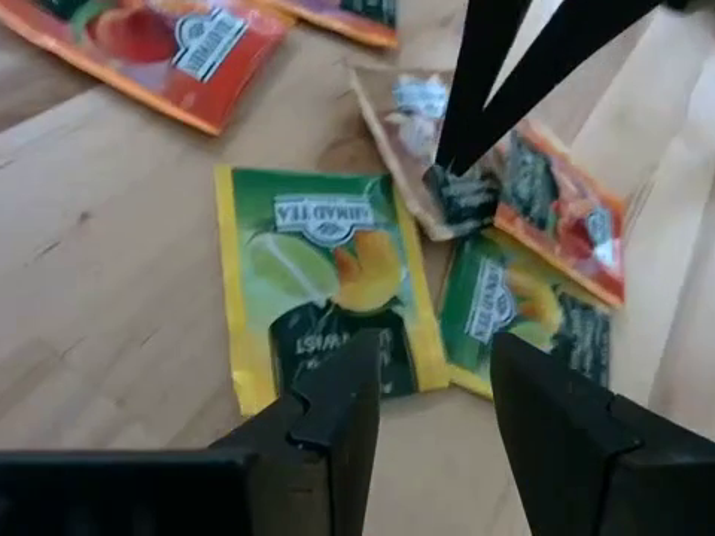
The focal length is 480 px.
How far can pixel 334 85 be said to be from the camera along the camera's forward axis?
7.30 inches

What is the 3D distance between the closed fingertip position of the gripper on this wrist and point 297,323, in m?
0.050

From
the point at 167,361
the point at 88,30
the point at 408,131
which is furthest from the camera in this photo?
the point at 408,131

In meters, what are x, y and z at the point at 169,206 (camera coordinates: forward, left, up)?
(0.144, 0.054, 0.018)

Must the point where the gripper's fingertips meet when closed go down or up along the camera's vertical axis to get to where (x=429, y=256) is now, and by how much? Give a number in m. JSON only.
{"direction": "up", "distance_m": 0.024}

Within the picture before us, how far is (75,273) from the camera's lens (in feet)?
0.421

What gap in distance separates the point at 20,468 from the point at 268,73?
0.163 meters

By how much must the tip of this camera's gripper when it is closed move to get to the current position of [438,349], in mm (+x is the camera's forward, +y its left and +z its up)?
(49, -7, -7)

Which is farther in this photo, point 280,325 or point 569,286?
point 569,286

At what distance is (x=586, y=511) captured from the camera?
63 millimetres

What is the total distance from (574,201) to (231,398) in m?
0.162

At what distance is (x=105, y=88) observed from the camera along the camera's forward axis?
0.492 feet

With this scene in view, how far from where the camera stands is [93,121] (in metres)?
0.145

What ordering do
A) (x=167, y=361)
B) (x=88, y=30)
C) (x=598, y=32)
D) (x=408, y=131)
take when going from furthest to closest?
(x=408, y=131)
(x=88, y=30)
(x=167, y=361)
(x=598, y=32)

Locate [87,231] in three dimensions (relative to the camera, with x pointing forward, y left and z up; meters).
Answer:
(0.133, 0.071, 0.010)

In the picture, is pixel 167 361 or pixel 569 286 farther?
pixel 569 286

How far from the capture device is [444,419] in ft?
0.494

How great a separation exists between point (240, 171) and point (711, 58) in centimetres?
38.3

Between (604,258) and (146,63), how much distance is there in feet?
0.619

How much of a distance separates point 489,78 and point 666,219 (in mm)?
182

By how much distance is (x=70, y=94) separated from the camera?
0.476 feet

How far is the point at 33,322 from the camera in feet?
0.398

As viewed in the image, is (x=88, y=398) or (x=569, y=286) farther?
(x=569, y=286)

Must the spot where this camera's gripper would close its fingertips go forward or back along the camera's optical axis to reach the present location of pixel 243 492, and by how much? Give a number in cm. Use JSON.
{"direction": "back", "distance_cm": 7.3}

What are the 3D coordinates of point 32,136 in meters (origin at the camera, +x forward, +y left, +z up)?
(0.137, 0.087, 0.035)

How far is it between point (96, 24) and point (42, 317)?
0.091 m

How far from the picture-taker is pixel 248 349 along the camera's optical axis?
0.135 metres
